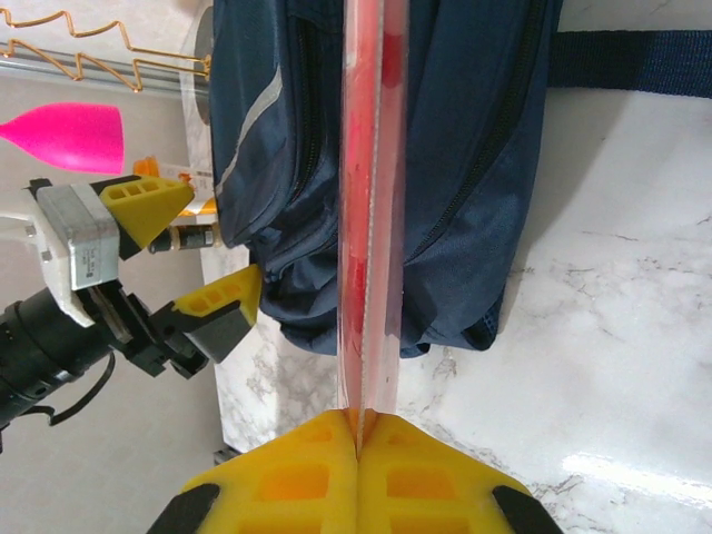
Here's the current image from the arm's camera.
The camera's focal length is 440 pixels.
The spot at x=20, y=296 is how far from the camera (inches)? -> 27.1
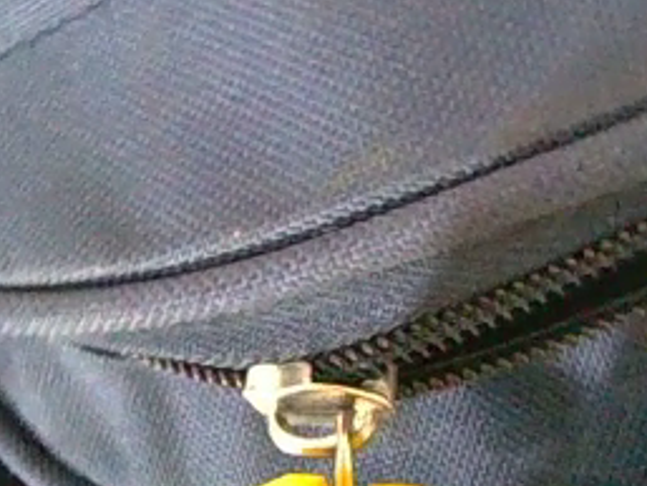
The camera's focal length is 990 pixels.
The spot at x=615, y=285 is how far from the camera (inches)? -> 3.7
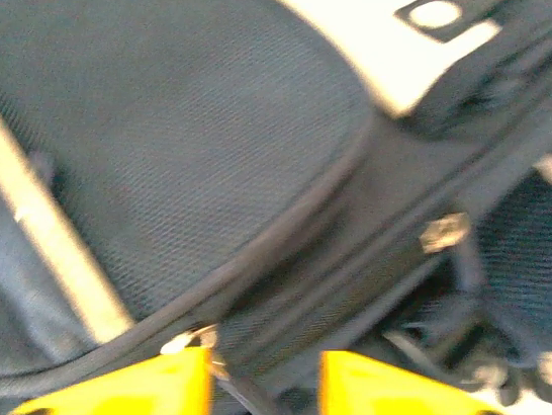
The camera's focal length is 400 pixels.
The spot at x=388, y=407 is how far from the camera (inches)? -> 2.6
